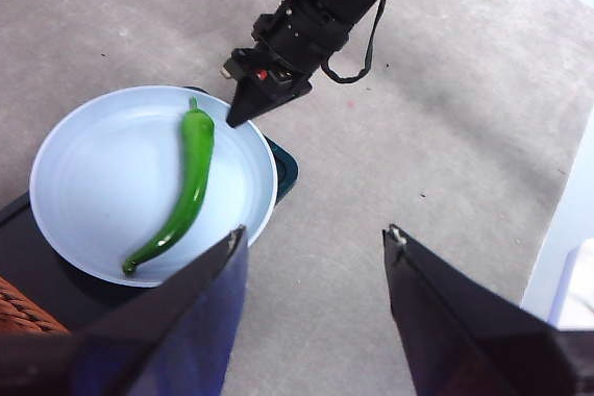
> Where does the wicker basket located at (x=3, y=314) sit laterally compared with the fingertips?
Roughly 7.9 inches to the left for the wicker basket located at (x=3, y=314).
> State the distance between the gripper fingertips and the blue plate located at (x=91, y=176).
I'd put it at 13.7 inches.
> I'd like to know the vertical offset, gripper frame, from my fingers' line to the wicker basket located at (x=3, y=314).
Shift 5.3 inches down to line up.
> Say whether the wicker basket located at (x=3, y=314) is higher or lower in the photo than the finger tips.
The wicker basket located at (x=3, y=314) is lower in the photo.
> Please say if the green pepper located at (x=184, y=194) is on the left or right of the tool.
Left, that's it.
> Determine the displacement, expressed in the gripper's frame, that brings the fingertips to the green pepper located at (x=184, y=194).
In the end effector's own frame, reaching the green pepper located at (x=184, y=194) takes a move of 4.5 inches to the left, 4.4 inches down and 10.1 inches forward.
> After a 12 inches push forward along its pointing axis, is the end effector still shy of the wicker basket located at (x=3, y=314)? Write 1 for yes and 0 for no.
0
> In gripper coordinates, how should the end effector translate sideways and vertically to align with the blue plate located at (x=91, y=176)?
The alignment correction needed for the blue plate located at (x=91, y=176) in the end effector's frame is 7.8 inches to the left and 3.9 inches down.
